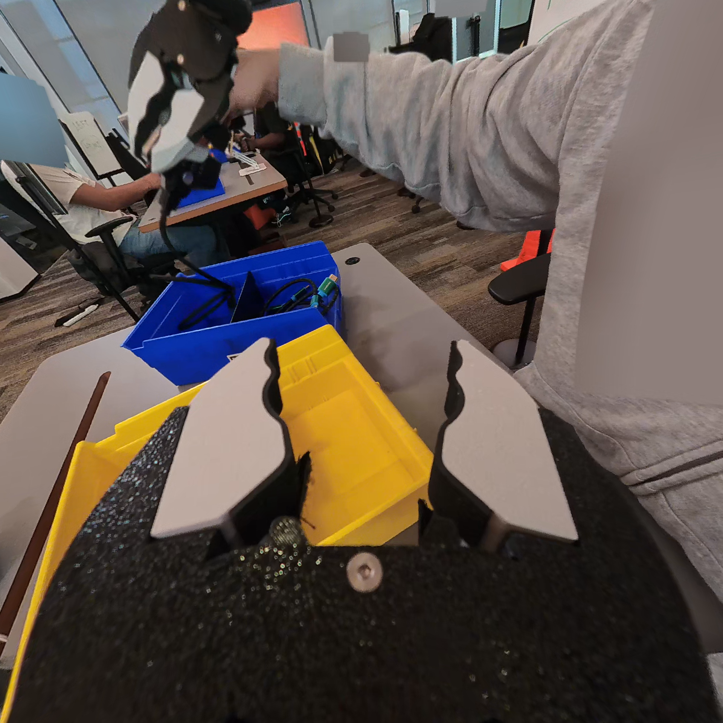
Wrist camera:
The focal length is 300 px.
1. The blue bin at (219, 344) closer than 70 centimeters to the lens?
Yes.
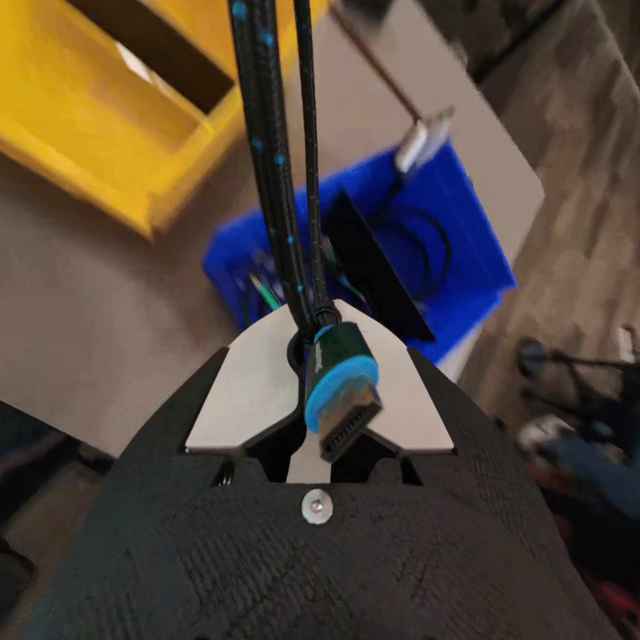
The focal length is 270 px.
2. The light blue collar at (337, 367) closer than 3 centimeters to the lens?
No.
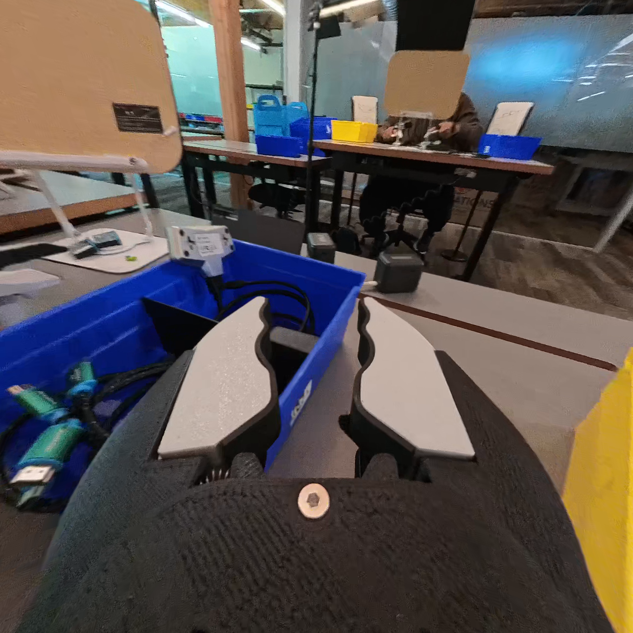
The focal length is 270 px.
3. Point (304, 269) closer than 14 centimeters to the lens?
No.
